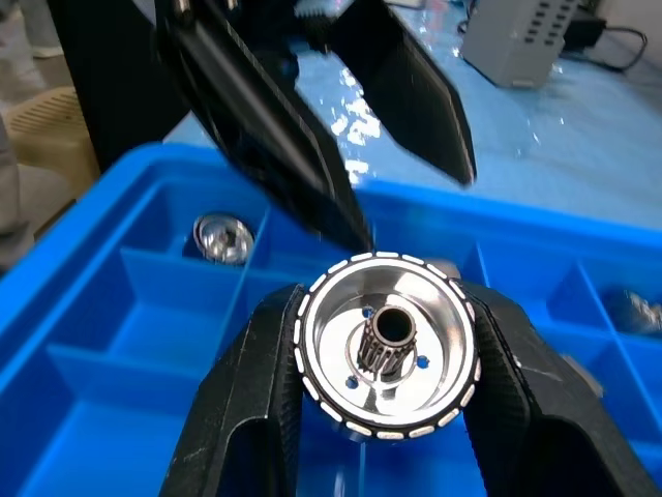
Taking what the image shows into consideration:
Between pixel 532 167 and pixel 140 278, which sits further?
pixel 532 167

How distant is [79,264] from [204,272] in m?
0.045

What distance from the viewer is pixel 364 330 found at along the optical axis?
3.11 inches

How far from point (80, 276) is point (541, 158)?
1.311 feet

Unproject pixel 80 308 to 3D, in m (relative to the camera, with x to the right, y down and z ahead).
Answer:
(-0.088, 0.021, 0.146)

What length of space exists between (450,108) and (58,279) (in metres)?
0.144

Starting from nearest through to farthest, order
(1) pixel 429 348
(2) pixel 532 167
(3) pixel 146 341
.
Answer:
(1) pixel 429 348, (3) pixel 146 341, (2) pixel 532 167

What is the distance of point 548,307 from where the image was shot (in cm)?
21.1

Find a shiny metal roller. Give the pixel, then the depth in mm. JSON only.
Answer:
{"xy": [385, 347], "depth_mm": 72}

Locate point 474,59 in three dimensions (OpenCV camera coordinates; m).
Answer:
(0.206, -0.262, 0.563)

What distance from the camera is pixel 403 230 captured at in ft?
0.651

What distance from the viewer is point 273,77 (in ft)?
0.305

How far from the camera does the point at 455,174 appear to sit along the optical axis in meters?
0.135

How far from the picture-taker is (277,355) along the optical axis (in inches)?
2.76

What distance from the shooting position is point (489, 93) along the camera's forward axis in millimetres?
517

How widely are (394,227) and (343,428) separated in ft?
0.454

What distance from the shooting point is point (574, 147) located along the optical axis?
428mm

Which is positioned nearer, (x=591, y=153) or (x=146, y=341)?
(x=146, y=341)
